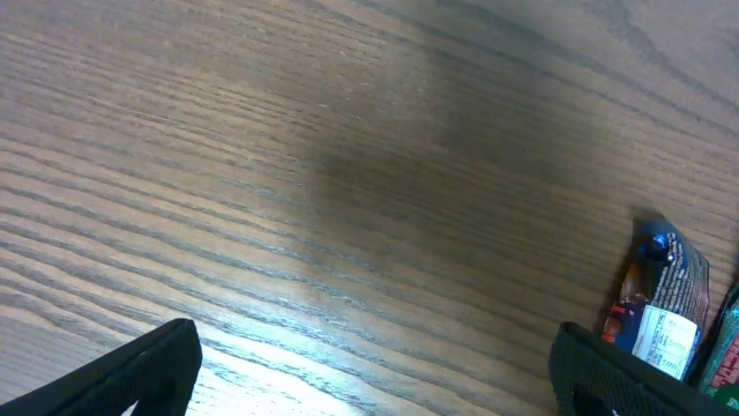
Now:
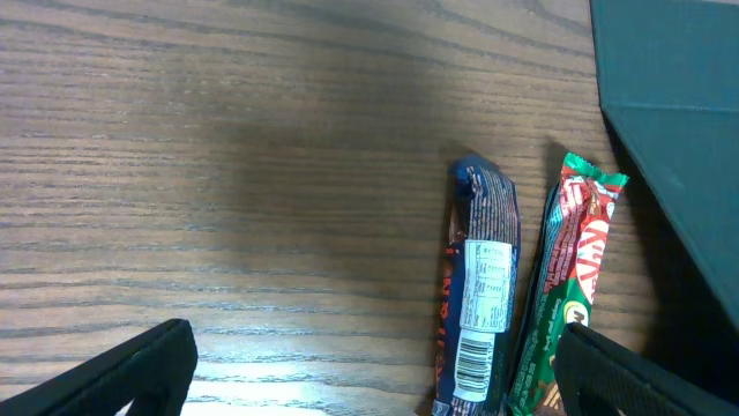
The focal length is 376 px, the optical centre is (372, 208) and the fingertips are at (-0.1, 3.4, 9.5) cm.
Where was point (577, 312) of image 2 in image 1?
out of view
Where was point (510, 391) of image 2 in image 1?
out of view
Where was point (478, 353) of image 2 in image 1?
out of view
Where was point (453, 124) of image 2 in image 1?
[649, 182]
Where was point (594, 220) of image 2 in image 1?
out of view
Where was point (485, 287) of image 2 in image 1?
[661, 360]
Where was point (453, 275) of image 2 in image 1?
[620, 335]
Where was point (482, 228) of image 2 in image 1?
[671, 299]
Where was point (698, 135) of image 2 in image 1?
out of view
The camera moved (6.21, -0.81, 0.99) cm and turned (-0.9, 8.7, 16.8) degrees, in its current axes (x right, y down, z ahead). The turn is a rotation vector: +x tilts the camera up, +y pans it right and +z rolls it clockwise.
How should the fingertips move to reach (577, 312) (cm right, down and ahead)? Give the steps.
Match in image 1: out of view, so can't triangulate
Estimated depth ≈ 17.6 cm
Right of the camera = (x - centre x) · depth / focal length = (577 - 372) · 17.6 / 376 = 9.6 cm
Down from the camera = (y - centre y) · depth / focal length = (312 - 208) · 17.6 / 376 = 4.9 cm
Offset = (right, down, depth) - fingertips = (9.6, 4.9, 17.6) - (-0.1, 3.4, 9.5) = (9.7, 1.5, 8.1) cm
If I closed now, would that point be between the fingertips? no
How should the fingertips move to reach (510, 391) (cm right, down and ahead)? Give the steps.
Match in image 1: out of view, so can't triangulate
Estimated depth ≈ 18.5 cm
Right of the camera = (x - centre x) · depth / focal length = (510 - 372) · 18.5 / 376 = 6.8 cm
Down from the camera = (y - centre y) · depth / focal length = (391 - 208) · 18.5 / 376 = 9.0 cm
Offset = (right, down, depth) - fingertips = (6.8, 9.0, 18.5) - (-0.1, 3.4, 9.5) = (6.9, 5.6, 9.0) cm
If I closed now, would that point be between the fingertips? no
